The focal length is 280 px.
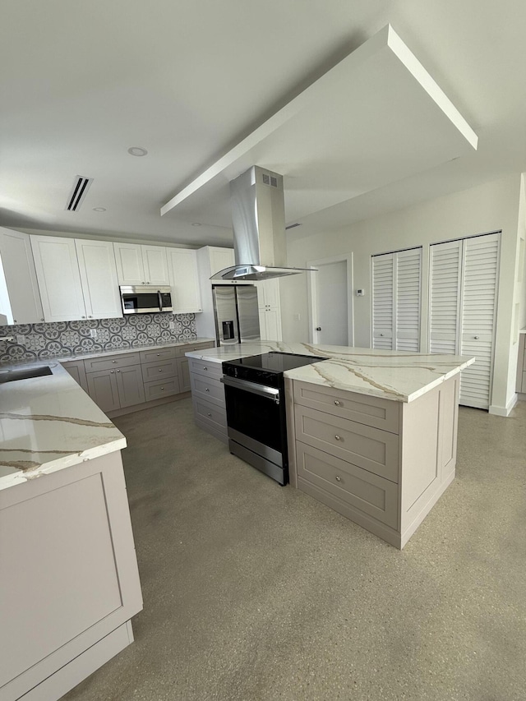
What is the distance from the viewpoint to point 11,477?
88 cm

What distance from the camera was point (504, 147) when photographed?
7.61 ft

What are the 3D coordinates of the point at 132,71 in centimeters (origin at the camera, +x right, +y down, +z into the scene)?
(-62, -134, 136)

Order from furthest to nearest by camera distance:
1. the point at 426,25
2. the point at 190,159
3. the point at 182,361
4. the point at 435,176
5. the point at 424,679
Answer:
the point at 182,361 → the point at 435,176 → the point at 190,159 → the point at 426,25 → the point at 424,679

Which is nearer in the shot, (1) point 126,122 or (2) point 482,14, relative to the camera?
(2) point 482,14

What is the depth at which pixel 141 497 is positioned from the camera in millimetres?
2209

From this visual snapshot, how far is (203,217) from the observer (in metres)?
3.23

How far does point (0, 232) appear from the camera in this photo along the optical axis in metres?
3.03

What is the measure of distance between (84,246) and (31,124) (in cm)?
237

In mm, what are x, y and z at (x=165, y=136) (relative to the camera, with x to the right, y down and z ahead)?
(-639, -1408, 1865)

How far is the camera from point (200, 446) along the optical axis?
2.94 metres

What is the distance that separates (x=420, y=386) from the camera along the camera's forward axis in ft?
4.87

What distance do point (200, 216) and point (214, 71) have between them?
6.11ft

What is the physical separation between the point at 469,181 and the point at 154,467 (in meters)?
4.27

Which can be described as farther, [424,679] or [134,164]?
[134,164]

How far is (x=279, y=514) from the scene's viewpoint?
6.32ft

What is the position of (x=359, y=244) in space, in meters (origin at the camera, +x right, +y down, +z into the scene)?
(1.44, -1.58, 4.23)

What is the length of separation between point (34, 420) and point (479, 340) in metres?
4.14

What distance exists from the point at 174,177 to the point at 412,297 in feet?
10.4

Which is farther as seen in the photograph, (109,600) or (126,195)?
(126,195)

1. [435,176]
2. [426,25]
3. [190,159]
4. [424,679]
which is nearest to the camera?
[424,679]

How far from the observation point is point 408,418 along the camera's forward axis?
1487 millimetres

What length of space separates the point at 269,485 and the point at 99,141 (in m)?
2.73
